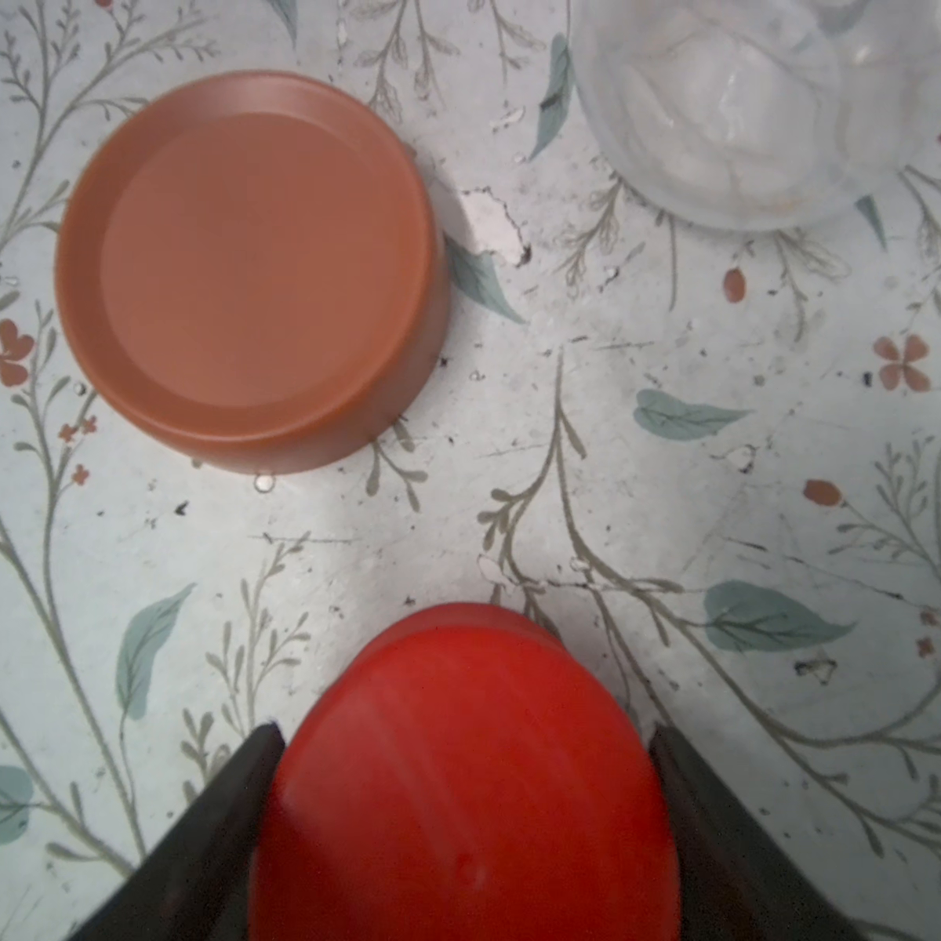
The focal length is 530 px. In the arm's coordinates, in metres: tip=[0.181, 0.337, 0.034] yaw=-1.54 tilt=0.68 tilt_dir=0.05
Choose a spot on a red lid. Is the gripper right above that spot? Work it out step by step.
Red lid: at (463, 782)
Going straight down, the gripper lands at: (470, 760)
Error right in the picture ≈ -0.001 m
Error up in the picture ≈ 0.001 m
Picture right, in the arm's axes = (cos(yaw), sin(yaw)) = (cos(-1.54), sin(-1.54)) = (0.031, -1.000)
Picture up, in the arm's axes = (-sin(yaw), cos(yaw)) = (1.000, 0.031)
Move = error right × picture right + error up × picture up = -0.001 × (0.031, -1.000) + 0.001 × (1.000, 0.031) = (0.001, 0.001) m
New position = tip + move = (0.181, 0.337) + (0.001, 0.001) = (0.182, 0.338) m
Length of the move = √(0.001² + 0.001²) = 0.001 m
Lined up (within 0.02 m)? 0.001 < 0.02, so yes
